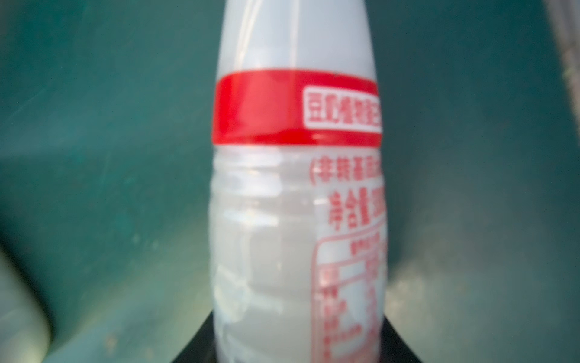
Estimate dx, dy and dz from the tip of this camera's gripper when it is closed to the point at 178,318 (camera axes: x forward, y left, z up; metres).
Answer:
(0.040, 0.073, -0.043)

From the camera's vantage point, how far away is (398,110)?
2.92 inches

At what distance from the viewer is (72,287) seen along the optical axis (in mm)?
161

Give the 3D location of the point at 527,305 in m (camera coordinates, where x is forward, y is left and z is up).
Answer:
(0.077, -0.090, -0.049)

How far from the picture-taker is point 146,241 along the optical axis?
12.6 cm

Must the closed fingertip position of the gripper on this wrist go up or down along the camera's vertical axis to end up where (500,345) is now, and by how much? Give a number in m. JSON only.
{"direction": "down", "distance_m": 0.018}

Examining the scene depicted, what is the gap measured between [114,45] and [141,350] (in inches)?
7.70

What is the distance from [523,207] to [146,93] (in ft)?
0.536

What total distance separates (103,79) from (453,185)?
0.553 ft

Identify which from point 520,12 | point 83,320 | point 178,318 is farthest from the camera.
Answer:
point 83,320

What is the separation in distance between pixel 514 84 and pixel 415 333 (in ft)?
0.327

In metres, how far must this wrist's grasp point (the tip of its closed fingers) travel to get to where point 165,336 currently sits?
0.117

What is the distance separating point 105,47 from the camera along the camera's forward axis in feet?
0.333

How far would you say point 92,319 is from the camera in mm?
163

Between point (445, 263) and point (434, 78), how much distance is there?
0.221 feet

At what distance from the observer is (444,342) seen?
8.9 cm

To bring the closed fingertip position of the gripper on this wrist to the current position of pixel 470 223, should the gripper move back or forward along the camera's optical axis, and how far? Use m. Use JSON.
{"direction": "back", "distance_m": 0.018}

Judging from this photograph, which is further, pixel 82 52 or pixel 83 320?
pixel 83 320

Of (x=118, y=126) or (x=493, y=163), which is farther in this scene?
(x=118, y=126)

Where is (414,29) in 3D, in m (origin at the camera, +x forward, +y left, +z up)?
(0.067, -0.041, 0.043)

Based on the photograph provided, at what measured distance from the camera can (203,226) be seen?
0.364 feet

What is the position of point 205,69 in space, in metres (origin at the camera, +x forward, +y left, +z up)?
(0.090, 0.038, 0.041)

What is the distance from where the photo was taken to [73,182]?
13.2cm

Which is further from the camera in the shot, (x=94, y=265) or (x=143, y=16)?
(x=94, y=265)

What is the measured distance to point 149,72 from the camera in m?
0.098

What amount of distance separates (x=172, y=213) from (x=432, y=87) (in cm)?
13.4

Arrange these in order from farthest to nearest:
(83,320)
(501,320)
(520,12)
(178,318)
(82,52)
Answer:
(83,320), (178,318), (82,52), (501,320), (520,12)
